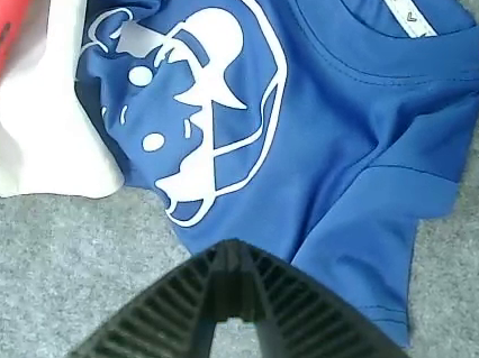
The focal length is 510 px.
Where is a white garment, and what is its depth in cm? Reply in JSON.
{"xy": [32, 144], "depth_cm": 26.8}
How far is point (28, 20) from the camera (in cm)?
24.2
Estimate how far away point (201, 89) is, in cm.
24.9
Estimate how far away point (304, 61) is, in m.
0.25
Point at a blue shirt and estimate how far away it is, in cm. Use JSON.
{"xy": [282, 61], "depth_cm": 23.7}
